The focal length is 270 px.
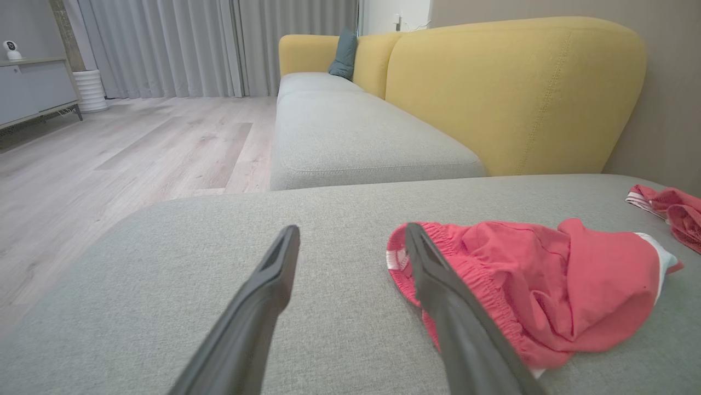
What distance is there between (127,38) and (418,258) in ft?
13.92

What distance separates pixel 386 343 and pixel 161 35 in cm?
408.0

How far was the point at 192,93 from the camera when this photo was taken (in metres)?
3.28

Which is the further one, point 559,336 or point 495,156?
point 495,156

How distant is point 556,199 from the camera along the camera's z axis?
0.42 metres

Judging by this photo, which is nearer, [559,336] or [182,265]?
[559,336]

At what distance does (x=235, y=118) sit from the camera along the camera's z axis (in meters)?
2.41

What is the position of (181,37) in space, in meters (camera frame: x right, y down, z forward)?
(-1.939, -1.978, 2.971)

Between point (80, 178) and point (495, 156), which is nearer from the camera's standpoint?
point (495, 156)

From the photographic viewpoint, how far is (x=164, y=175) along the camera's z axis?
4.391 ft

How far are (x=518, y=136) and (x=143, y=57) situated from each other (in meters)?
3.99

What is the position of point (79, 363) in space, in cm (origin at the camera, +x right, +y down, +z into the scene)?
(-20.9, 11.9, 19.3)

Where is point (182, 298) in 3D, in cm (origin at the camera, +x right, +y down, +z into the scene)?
(-15.6, 8.3, 24.5)

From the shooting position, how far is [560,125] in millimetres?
617

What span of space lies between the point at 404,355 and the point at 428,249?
0.15 metres

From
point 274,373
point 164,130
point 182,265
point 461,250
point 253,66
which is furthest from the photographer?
point 253,66

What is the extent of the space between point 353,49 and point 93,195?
6.576 feet

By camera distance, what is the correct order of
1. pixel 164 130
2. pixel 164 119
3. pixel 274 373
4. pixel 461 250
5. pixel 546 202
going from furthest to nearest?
pixel 164 119, pixel 164 130, pixel 546 202, pixel 461 250, pixel 274 373

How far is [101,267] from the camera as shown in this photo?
0.934 ft

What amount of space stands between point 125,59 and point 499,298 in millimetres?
4292

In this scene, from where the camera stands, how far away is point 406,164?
26.04 inches

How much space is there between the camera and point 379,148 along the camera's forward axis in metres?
0.69

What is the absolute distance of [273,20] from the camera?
3.11 metres
